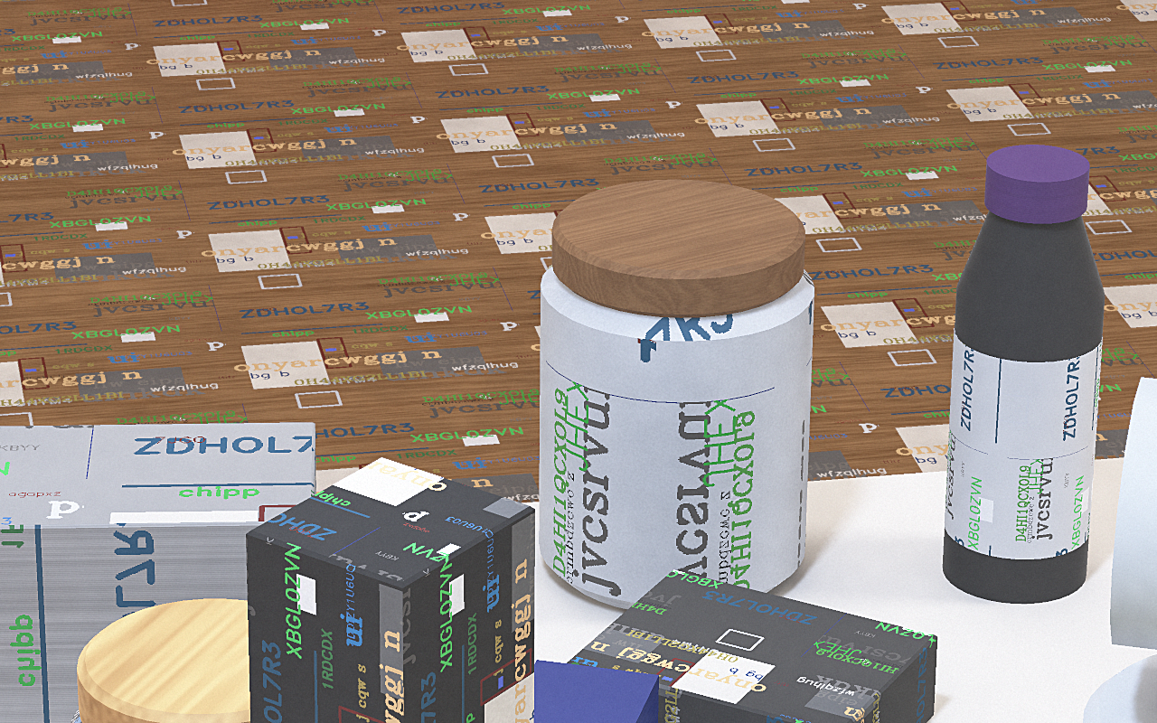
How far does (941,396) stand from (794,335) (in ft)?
5.673

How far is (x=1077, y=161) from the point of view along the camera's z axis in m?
1.226

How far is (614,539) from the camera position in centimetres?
123.8

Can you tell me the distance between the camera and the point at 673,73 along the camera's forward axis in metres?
3.539

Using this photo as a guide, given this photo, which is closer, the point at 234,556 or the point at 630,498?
the point at 234,556

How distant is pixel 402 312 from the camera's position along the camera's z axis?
3071 millimetres

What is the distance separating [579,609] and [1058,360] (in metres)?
0.161

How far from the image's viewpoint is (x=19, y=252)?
316.8 cm

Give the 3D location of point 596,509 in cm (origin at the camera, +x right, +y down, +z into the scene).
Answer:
(0.5, 4.4, 123.8)

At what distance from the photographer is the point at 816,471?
9.290 feet

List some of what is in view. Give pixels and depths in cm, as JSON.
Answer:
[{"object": "bottle", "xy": [1025, 385], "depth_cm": 122.9}]

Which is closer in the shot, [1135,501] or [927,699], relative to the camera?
[1135,501]

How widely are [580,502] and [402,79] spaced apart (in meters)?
2.299

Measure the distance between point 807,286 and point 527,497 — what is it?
5.111 feet

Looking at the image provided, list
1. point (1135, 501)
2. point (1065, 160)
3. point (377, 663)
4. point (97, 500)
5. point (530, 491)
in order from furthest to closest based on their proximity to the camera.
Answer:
point (530, 491) → point (1065, 160) → point (97, 500) → point (1135, 501) → point (377, 663)

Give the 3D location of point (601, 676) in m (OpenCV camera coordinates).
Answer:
(0.006, 0.084, 1.123)

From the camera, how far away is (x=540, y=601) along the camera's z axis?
125.7cm

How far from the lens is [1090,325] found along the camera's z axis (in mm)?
1230
